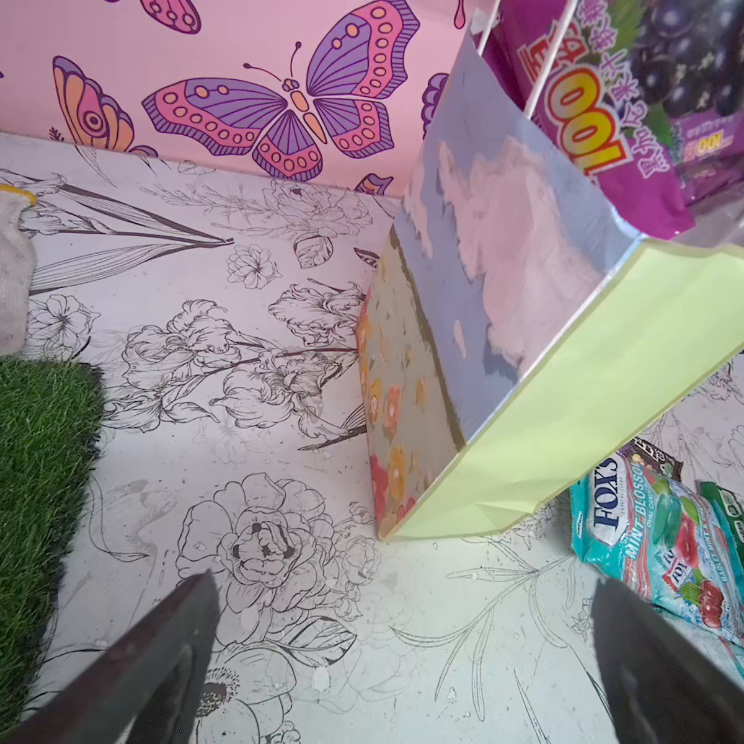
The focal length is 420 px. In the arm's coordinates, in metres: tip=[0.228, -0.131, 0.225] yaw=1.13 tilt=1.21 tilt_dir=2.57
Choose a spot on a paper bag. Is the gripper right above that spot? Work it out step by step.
Paper bag: at (544, 323)
Spot straight below the gripper: (292, 696)
Offset right in the picture ~ 0.052 m
Offset up in the picture ~ 0.091 m
Picture right, in the arm's axes = (cos(yaw), sin(yaw)) = (cos(1.13), sin(1.13)) = (0.427, 0.904)
Picture up, in the arm's axes = (-sin(yaw), cos(yaw)) = (-0.904, 0.427)
Move = offset right * picture right + offset up * picture up = 0.052 * (0.427, 0.904) + 0.091 * (-0.904, 0.427) = (-0.060, 0.086) m
New position = tip + move = (0.228, -0.131) + (-0.060, 0.086) = (0.168, -0.045) m
Distance to move = sqrt((-0.060)**2 + 0.086**2) = 0.105 m
Lined up (within 0.02 m)? 0.105 >= 0.02, so no
